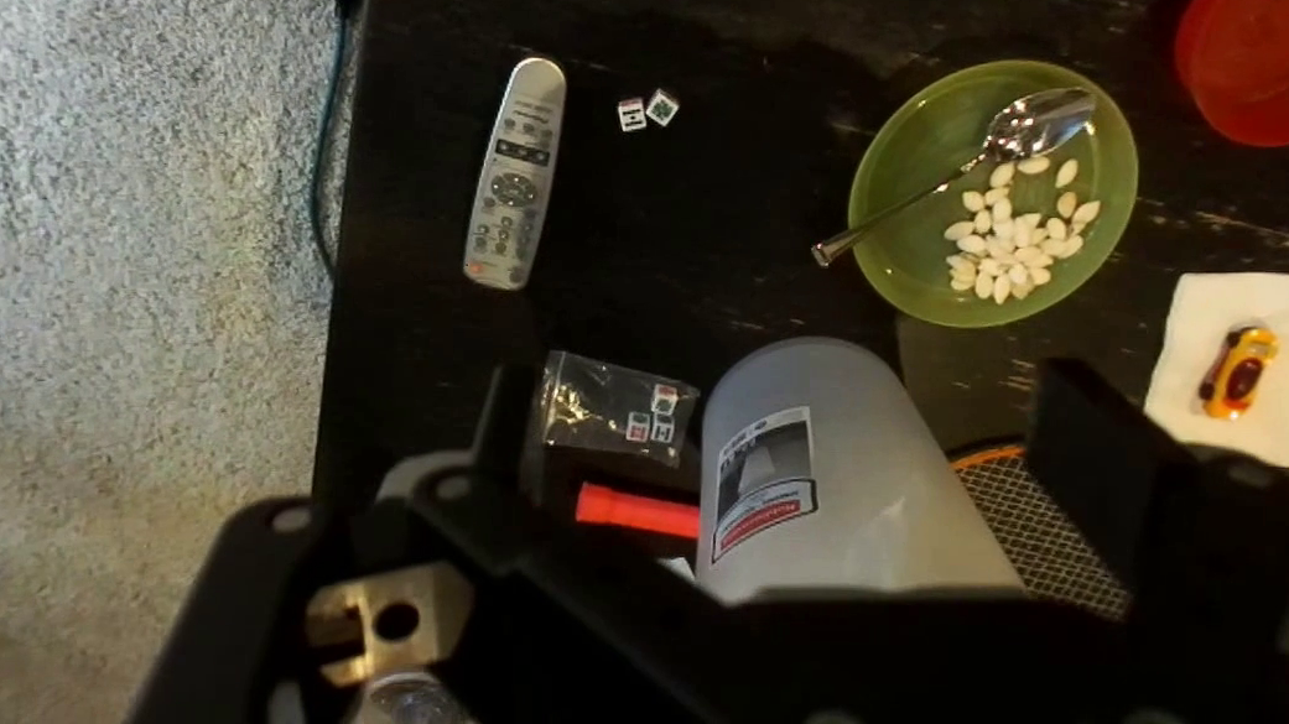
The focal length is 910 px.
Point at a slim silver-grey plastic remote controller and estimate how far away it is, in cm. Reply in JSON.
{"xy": [515, 176], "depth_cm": 59.4}
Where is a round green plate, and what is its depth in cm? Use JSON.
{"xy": [921, 144], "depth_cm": 60.0}
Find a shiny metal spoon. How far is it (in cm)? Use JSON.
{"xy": [1027, 130], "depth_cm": 58.0}
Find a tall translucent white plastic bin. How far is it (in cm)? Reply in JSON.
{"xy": [847, 464], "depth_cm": 48.6}
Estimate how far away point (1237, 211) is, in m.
0.612
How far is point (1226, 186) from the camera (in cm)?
60.5
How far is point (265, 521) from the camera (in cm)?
10.6
